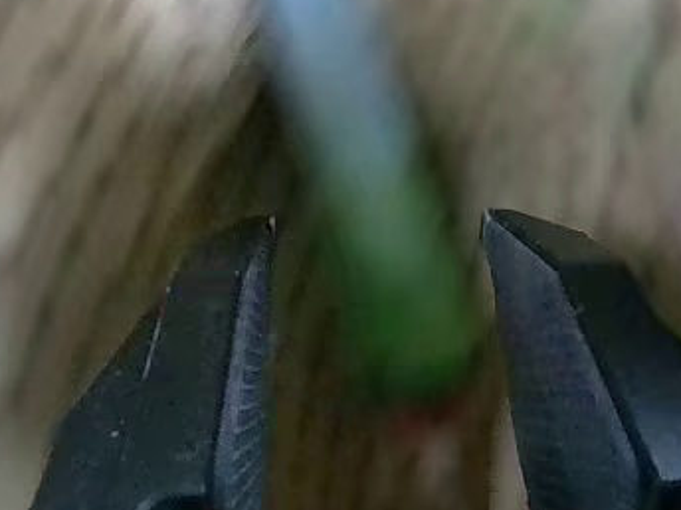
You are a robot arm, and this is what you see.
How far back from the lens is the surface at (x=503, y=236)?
9.2 cm
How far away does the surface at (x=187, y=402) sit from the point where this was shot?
6.6 cm
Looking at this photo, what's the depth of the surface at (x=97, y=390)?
6.8 cm
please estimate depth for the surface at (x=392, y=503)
13.5 cm
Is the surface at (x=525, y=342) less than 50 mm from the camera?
no
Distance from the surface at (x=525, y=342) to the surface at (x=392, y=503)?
6.4 cm
